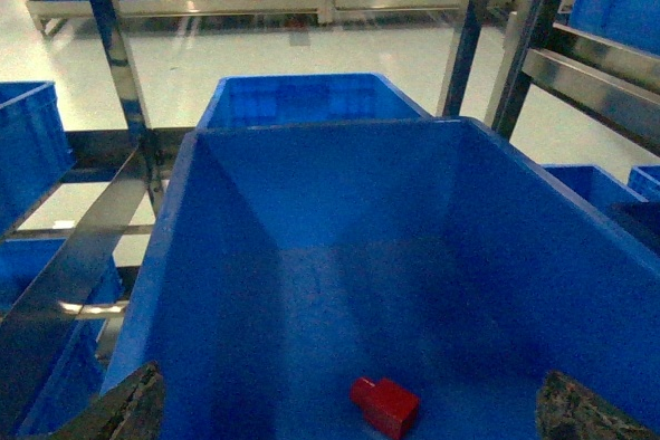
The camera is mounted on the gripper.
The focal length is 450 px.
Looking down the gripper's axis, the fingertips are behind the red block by 19.5cm.
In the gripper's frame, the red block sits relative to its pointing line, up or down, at 21.1cm down.
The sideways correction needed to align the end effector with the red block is 5.5cm to the right.
